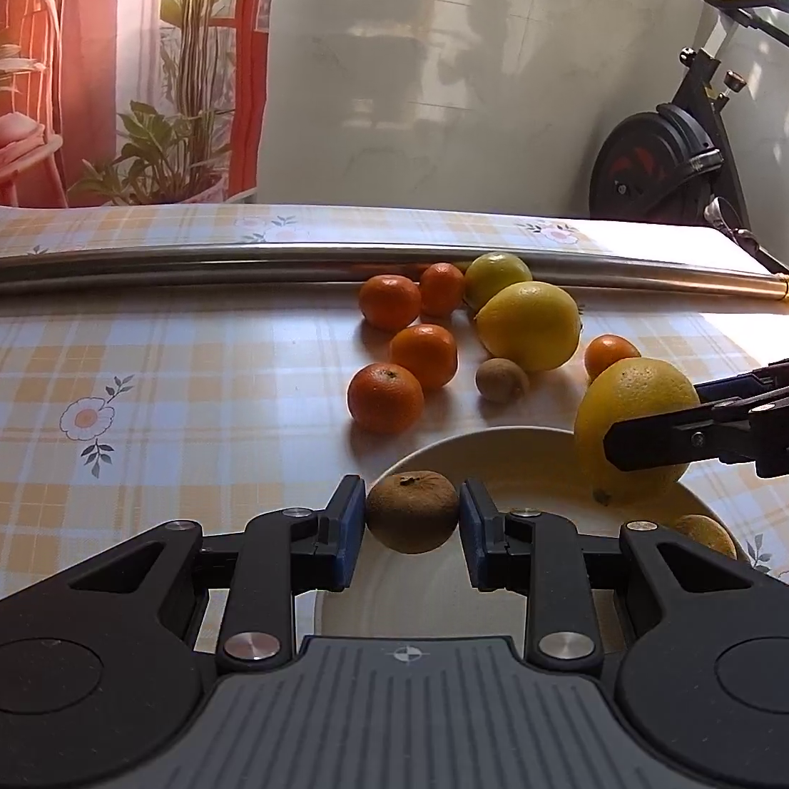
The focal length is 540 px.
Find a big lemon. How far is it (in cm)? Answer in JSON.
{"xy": [531, 326], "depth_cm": 30.0}
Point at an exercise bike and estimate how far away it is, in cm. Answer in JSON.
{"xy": [666, 165], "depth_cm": 116.0}
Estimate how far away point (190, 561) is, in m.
0.080
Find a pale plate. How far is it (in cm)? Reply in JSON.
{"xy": [527, 467], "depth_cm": 24.7}
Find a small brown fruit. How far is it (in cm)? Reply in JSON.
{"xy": [412, 509], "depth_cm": 12.8}
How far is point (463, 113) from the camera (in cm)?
137.8
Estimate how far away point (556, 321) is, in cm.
30.0
